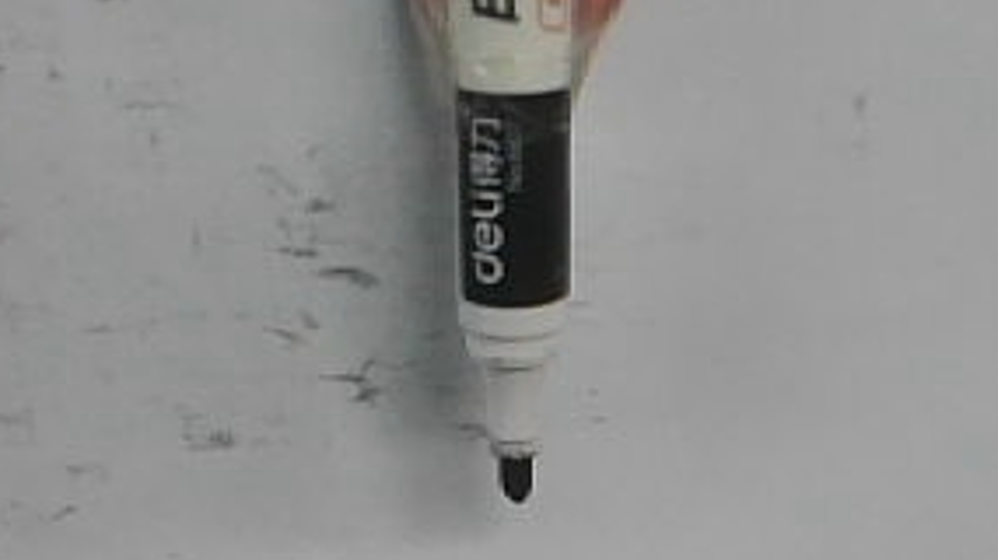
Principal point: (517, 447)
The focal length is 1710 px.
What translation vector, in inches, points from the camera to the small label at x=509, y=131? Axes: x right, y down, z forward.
(0.0, -1.5, 8.4)
